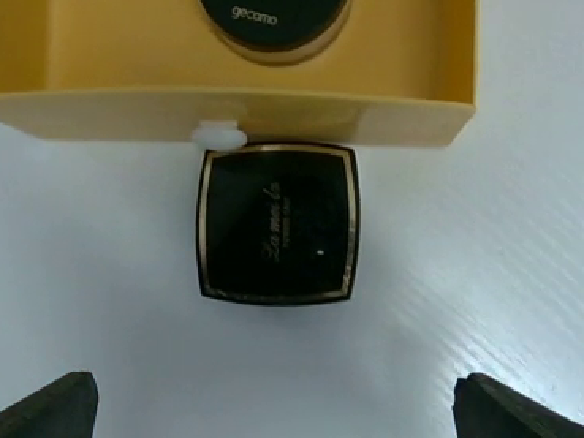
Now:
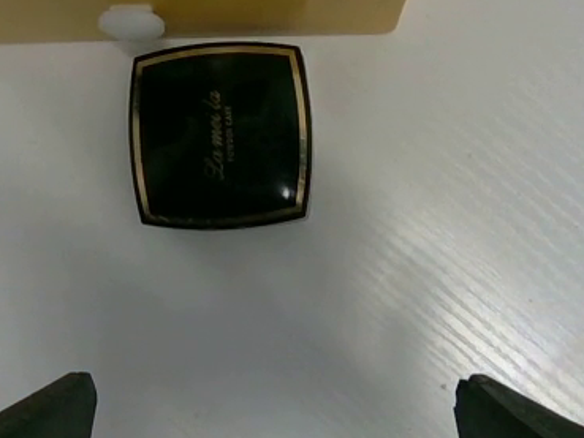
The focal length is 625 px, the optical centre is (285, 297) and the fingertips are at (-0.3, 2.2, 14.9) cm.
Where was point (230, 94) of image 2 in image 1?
[289, 186]
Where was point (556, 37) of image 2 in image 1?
out of view
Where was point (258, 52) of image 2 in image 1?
[316, 152]
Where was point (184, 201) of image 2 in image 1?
[241, 278]
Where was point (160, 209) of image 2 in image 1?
[219, 284]
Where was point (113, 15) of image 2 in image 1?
[203, 130]
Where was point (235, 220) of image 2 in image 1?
[286, 298]
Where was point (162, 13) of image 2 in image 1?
[245, 127]
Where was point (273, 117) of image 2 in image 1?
[326, 210]
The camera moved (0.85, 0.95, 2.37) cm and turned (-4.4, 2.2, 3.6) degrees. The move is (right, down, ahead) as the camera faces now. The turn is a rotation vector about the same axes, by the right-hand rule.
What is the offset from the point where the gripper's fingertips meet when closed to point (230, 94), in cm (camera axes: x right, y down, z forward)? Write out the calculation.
In image 1: (289, 186)
Lens distortion: small
With the camera's turn undone = (289, 186) rotated by (4.4, -2.2, -3.6) degrees = (256, 136)
Shift in y = 136 − 94 = 42 px
Pixels from centre = 136 − 297 = -161 px
Depth = (focal length × move down − pixels from centre × move ahead) ÷ shift = (625 × 0.95 − (-161) × 2.37) ÷ 42 = (593.75 − (-381.57)) ÷ 42 = 975.32 ÷ 42 = 23.2 cm
Right of the camera = (x − centre x) × depth ÷ focal length = (230 − 285) × 23.2 ÷ 625 = -2.0 cm
Down from the camera = (y − centre y) × depth ÷ focal length = (94 − 297) × 23.2 ÷ 625 = -7.5 cm
From the fingertips = (right, down, depth) − fingertips = (-2.0, -7.5, 23.2) − (-0.3, 2.2, 14.9) = (-1.7, -9.7, 8.3) cm
Between the fingers? no
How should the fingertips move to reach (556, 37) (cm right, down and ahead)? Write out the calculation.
In image 1: out of view, so can't triangulate
Depth ≈ 22.8 cm
Right of the camera ≈ 10.0 cm
Down from the camera ≈ -9.6 cm
From the fingertips = (right, down, depth) − fingertips = (10.0, -9.6, 22.8) − (-0.3, 2.2, 14.9) = (10.3, -11.8, 7.9) cm
Between the fingers? no
